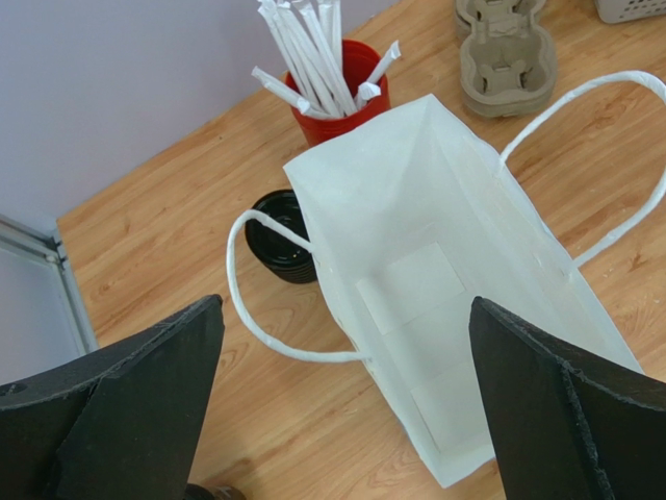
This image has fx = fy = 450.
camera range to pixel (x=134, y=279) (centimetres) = 61
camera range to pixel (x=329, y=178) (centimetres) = 33
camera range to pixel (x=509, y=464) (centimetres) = 11
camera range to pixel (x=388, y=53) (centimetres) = 42
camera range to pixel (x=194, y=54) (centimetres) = 58
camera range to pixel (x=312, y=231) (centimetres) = 29
